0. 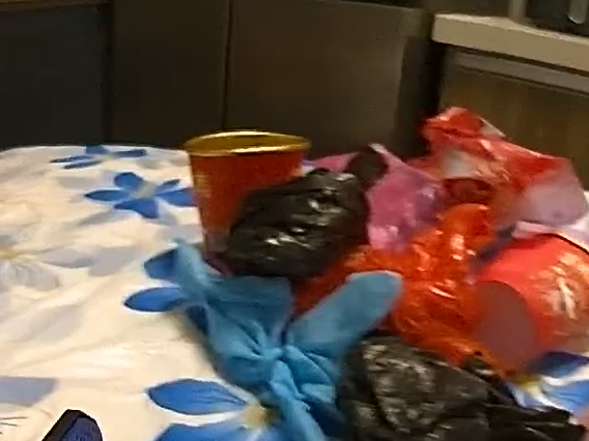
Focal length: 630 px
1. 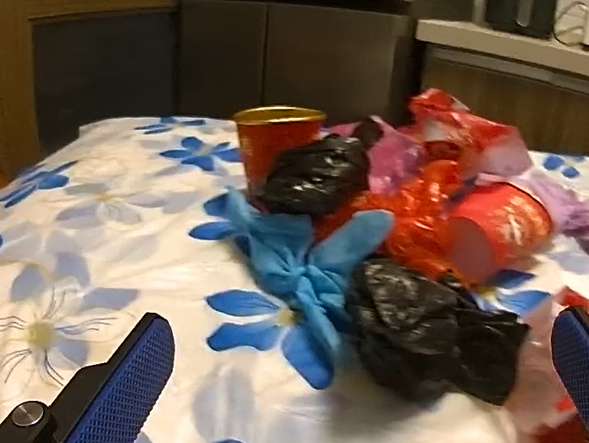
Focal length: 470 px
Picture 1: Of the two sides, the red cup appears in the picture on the right.
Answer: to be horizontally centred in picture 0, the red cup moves left.
